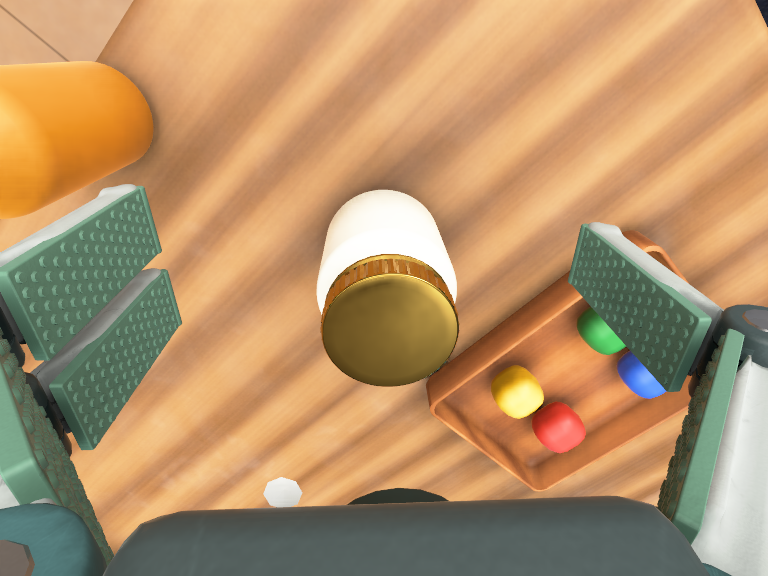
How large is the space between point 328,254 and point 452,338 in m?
0.071

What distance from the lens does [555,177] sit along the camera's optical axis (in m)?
0.258

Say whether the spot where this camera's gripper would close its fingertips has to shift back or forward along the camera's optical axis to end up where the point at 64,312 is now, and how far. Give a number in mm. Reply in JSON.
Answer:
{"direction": "back", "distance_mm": 58}

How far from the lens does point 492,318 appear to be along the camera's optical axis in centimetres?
30.6

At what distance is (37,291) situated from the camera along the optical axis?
10.8 cm

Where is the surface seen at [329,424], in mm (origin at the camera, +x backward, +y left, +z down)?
(-350, 44, 110)

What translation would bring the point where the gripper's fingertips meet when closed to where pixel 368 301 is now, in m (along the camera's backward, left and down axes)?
(-0.002, 0.002, 0.018)

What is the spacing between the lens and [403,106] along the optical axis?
23.6 cm

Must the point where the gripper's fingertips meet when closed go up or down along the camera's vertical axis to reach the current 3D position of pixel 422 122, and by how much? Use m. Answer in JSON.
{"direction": "up", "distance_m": 0.079}

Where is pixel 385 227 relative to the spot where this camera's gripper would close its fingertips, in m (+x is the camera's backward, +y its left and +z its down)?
(-0.025, -0.005, -0.015)

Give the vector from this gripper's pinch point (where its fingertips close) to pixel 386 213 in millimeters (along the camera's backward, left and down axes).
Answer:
(-42, -6, -24)

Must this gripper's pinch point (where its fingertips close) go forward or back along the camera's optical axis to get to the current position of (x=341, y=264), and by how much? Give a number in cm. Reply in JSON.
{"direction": "forward", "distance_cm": 2.3}

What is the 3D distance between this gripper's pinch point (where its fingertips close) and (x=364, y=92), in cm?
10.8

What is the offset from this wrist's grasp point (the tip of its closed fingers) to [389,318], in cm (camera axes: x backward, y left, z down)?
(-0.6, -0.7, 2.6)

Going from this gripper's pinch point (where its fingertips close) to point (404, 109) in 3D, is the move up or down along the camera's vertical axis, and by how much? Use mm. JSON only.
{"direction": "up", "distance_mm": 85}

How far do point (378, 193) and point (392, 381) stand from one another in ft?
0.355

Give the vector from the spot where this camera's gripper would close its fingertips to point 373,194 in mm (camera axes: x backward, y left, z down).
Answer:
(-71, 1, -40)

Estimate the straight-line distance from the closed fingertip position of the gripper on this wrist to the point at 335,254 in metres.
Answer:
0.032

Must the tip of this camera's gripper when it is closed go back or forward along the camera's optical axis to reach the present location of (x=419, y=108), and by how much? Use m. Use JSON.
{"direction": "forward", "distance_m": 0.062}

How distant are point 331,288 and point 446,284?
51mm
